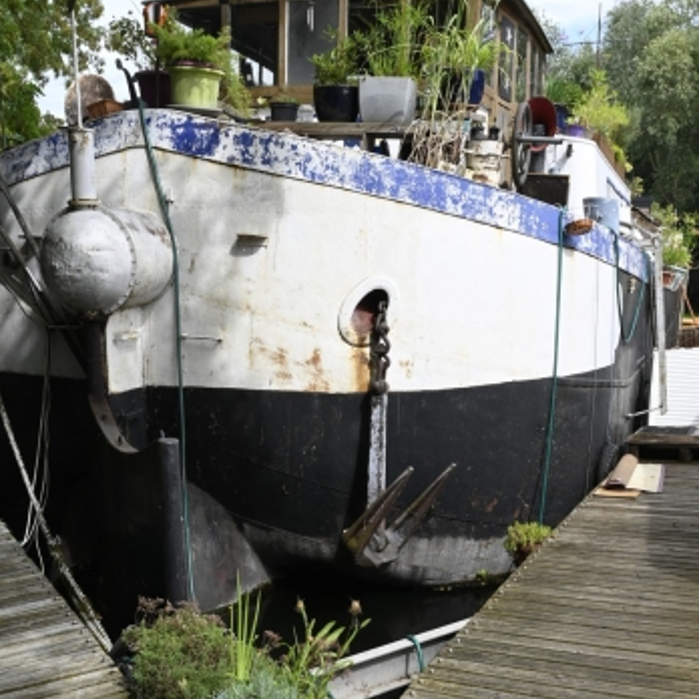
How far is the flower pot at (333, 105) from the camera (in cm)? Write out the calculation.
Edge pixels: (313, 103), (358, 103)
Real size ≈ 31.8 cm
Size in the image = 358 − 313 = 45 px
Focal length ≈ 1070 px
Distance from the camera = focal length × real size / size in the image = 1070 × 31.8 / 45 = 756.1 cm
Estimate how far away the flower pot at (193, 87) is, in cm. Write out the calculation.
Edge pixels: (170, 83), (221, 83)
Real size ≈ 30.0 cm
Size in the image = 221 − 170 = 51 px
Distance from the camera = focal length × real size / size in the image = 1070 × 30.0 / 51 = 629.4 cm
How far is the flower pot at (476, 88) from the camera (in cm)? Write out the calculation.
Edge pixels: (480, 69), (474, 107)
Real size ≈ 27.3 cm
Size in the image = √((480 − 474)² + (107 − 69)²) = 38 px
Distance from the camera = focal length × real size / size in the image = 1070 × 27.3 / 38 = 768.7 cm
